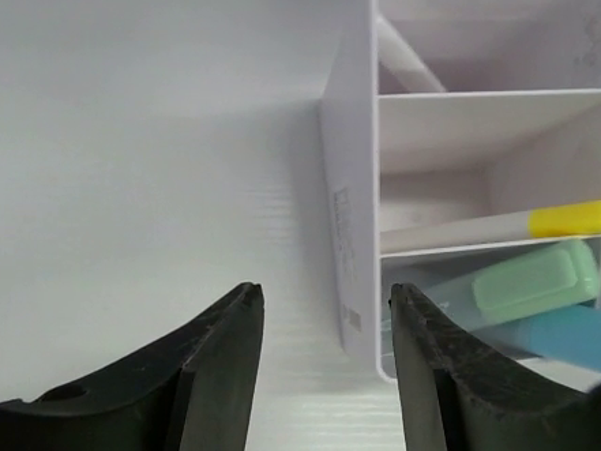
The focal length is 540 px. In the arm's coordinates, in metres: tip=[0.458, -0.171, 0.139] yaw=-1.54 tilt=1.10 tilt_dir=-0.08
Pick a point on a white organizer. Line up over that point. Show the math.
White organizer: pixel (534, 21)
Going straight down, the gripper lands at: (286, 313)
Gap right in the picture ≈ 0.095 m
Gap up in the picture ≈ 0.117 m
Picture right, in the arm's axes = (cos(yaw), sin(yaw)) = (cos(-1.54), sin(-1.54)) = (0.031, -1.000)
Picture up, in the arm's axes = (-sin(yaw), cos(yaw)) = (1.000, 0.031)
Move = gap right × picture right + gap up × picture up = 0.095 × (0.031, -1.000) + 0.117 × (1.000, 0.031) = (0.120, -0.091) m
New position = tip + move = (0.458, -0.171) + (0.120, -0.091) = (0.578, -0.262) m
Distance to move = √(0.120² + (-0.091)²) = 0.151 m
Lined up before moving (within 0.02 m)? 0.151 ≥ 0.02, so no
